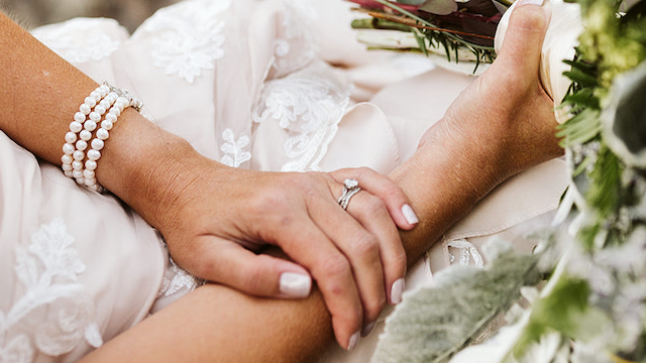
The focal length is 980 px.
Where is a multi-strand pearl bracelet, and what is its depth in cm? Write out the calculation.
Location: (93, 132)
Edge pixels: (72, 178), (113, 88)
Size in the image = sqrt((113 - 72)^2 + (178 - 88)^2) = 99 px
True size ≈ 6.1 cm
Depth = focal length * true size / size in the image = 980 * 6.1 / 99 = 60.4 cm
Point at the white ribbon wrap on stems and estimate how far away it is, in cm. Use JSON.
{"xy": [551, 44], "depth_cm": 58.4}
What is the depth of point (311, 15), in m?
0.728
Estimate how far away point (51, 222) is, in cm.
55.1
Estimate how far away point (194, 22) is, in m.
0.711
